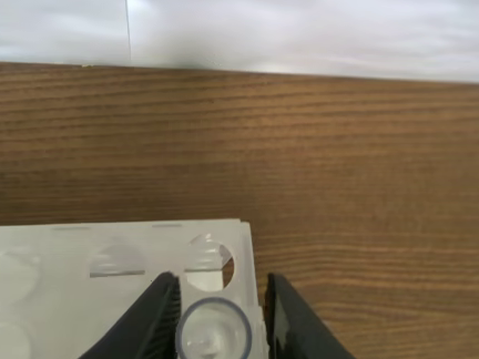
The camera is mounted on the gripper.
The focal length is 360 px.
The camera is 21.5 cm above the table.
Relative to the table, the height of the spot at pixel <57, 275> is 9.1 cm.
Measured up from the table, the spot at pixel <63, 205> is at 0.0 cm.
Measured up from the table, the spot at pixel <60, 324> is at 8.9 cm.
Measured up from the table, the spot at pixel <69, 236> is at 9.2 cm.
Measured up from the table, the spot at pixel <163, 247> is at 9.2 cm.
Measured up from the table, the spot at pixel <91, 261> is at 9.1 cm.
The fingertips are 11.5 cm off the table.
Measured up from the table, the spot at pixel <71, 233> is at 9.2 cm.
